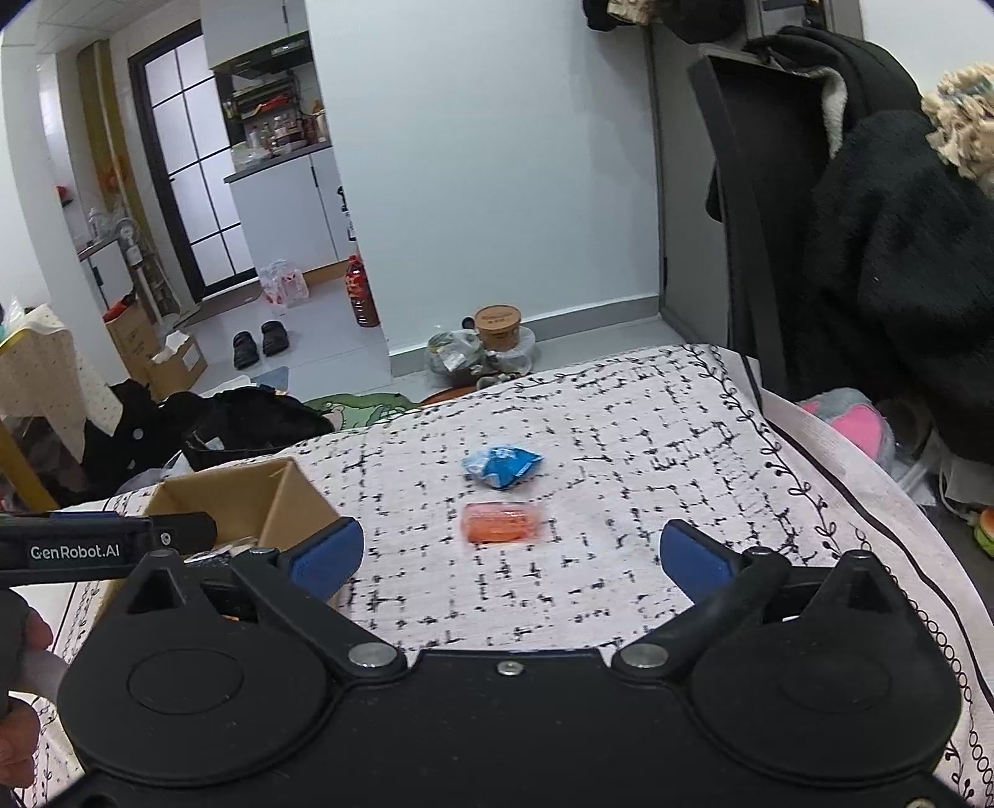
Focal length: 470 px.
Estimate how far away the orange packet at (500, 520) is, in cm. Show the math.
Actual span ≈ 3.2 cm
Edges: (500, 501), (502, 543)
Apparent span = sqrt((502 - 500)^2 + (543 - 501)^2) = 42 px
Depth = focal length * actual span / apparent span = 470 * 3.2 / 42 = 35.8 cm
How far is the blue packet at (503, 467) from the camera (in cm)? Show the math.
Actual span ≈ 3.7 cm
Edges: (500, 445), (506, 489)
Apparent span = sqrt((506 - 500)^2 + (489 - 445)^2) = 44 px
Depth = focal length * actual span / apparent span = 470 * 3.7 / 44 = 39.5 cm
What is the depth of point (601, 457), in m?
0.385
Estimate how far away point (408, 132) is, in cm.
110.4
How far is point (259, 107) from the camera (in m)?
2.060
